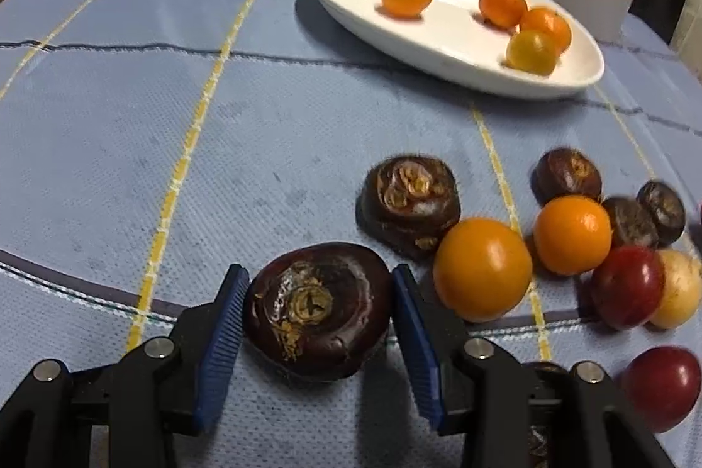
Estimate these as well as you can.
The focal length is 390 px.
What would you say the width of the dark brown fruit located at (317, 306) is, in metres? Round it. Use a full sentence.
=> To grasp the dark brown fruit located at (317, 306), the gripper must open about 0.04 m.
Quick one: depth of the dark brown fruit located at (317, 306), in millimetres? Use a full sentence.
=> The dark brown fruit located at (317, 306) sits 104 mm from the camera.
